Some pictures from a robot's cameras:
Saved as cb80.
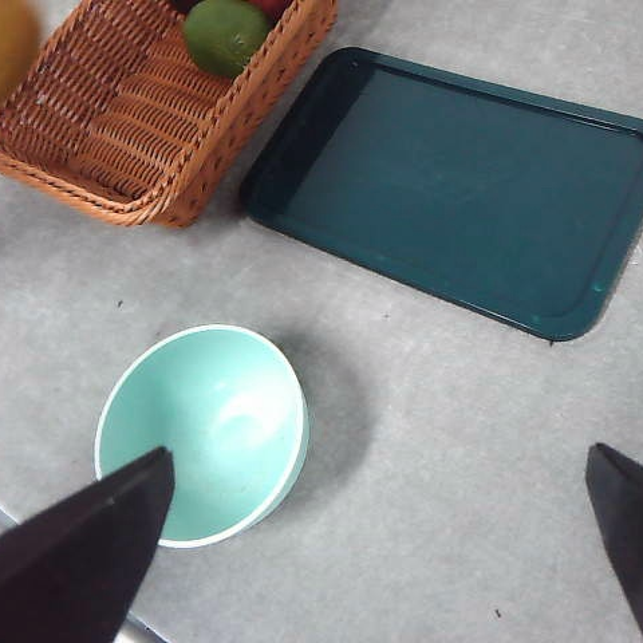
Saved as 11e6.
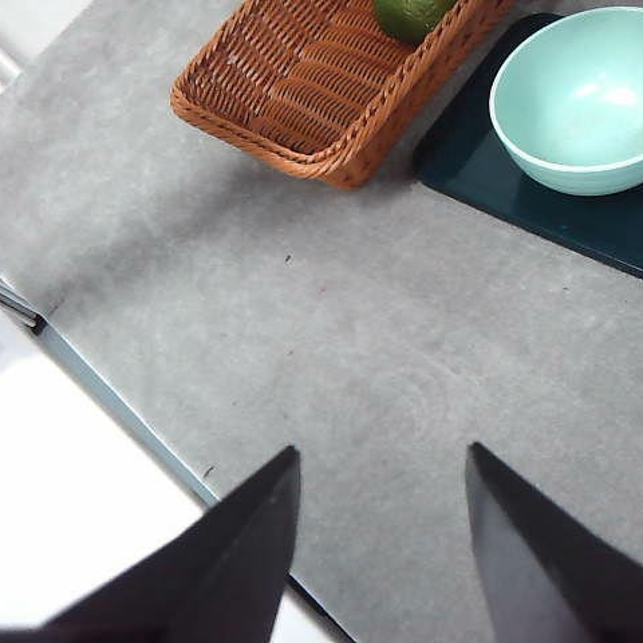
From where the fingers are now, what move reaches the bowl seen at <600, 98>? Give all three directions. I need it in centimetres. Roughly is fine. 14cm right, 6cm up, 32cm forward.
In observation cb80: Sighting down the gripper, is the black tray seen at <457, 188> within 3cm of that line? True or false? False.
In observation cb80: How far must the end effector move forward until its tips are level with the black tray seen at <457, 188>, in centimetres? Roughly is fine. 31cm.
